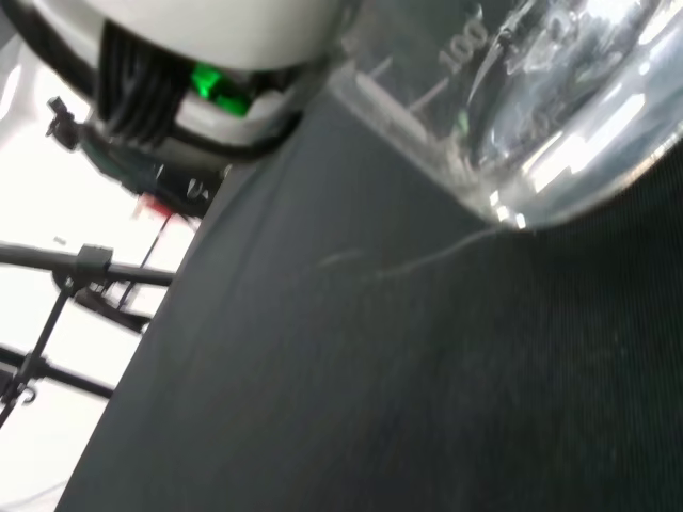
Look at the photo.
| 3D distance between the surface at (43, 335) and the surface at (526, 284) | 26.9 inches. |
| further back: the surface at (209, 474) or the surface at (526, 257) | The surface at (209, 474). |
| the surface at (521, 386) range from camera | 4.7 inches. |
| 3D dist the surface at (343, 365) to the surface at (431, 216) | 2.0 inches. |
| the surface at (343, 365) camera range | 7.5 inches. |
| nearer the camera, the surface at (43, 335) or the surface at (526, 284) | The surface at (526, 284). |
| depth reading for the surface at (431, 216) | 7.6 inches. |
